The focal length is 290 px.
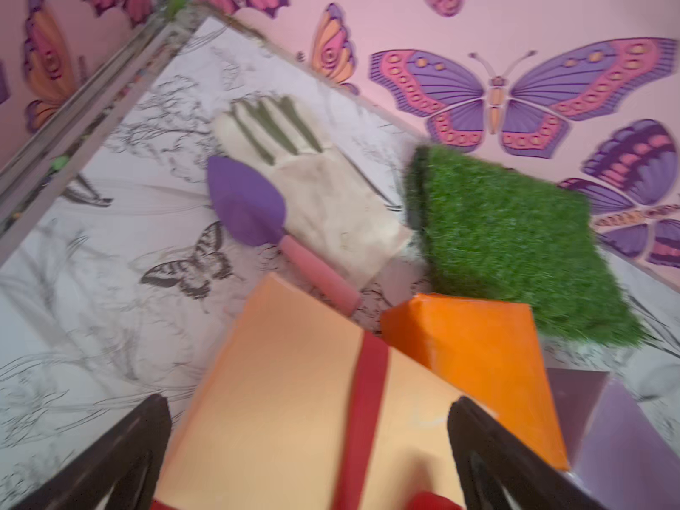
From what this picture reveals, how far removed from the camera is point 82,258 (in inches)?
9.06

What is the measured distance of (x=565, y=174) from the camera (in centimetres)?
49.3

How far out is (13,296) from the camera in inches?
8.01

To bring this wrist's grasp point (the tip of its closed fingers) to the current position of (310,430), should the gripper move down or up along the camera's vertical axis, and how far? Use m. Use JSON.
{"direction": "down", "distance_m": 0.032}

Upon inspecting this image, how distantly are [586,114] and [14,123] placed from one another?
0.675 meters

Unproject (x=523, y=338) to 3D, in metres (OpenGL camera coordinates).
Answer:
(0.174, -0.075, -0.298)

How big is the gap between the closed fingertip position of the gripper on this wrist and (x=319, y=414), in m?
0.056

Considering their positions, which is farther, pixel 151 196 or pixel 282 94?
pixel 282 94

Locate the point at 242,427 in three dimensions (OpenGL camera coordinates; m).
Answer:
(-0.046, -0.075, -0.130)

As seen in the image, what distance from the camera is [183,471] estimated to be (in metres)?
0.118

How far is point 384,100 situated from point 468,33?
12.9 cm

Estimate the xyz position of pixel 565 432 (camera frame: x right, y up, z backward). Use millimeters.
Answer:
(206, -154, -292)

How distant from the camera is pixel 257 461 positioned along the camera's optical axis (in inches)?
5.05

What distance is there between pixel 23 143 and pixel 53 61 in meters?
0.088

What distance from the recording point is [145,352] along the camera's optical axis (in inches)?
9.06

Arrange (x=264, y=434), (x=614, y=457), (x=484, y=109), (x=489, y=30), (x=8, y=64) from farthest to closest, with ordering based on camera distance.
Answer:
(x=484, y=109) > (x=489, y=30) > (x=614, y=457) > (x=8, y=64) > (x=264, y=434)

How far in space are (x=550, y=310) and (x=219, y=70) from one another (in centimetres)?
51.1

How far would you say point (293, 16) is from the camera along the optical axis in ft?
1.254

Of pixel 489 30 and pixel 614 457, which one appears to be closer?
pixel 614 457

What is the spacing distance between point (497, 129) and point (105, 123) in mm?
516

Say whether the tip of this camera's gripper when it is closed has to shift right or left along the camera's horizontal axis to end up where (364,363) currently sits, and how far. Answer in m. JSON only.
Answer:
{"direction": "right", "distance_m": 0.023}

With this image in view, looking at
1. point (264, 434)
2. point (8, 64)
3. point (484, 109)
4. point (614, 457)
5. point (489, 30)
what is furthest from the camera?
point (484, 109)

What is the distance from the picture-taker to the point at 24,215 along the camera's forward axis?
8.88 inches

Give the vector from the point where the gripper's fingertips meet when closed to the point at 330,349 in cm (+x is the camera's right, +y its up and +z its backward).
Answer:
(0.4, 0.0, -6.3)

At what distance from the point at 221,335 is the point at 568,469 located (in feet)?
1.060

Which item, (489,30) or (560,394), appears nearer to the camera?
(560,394)

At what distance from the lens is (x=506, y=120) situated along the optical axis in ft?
1.448
